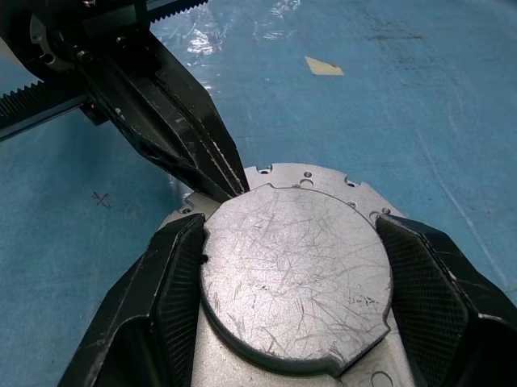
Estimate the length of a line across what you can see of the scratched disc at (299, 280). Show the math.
Real size: about 4.9 cm
Endpoints: (201, 274), (391, 286)
Size in pixels = sqrt((391 - 201)^2 + (286 - 274)^2) = 190 px
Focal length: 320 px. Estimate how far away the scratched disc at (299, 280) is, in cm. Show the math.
Depth = focal length * real size / size in pixels = 320 * 4.9 / 190 = 8.3 cm
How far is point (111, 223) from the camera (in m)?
0.147
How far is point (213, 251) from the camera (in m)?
0.089
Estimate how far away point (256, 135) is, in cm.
19.4
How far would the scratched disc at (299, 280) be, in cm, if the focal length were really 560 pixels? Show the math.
Depth = focal length * real size / size in pixels = 560 * 4.9 / 190 = 14.4 cm
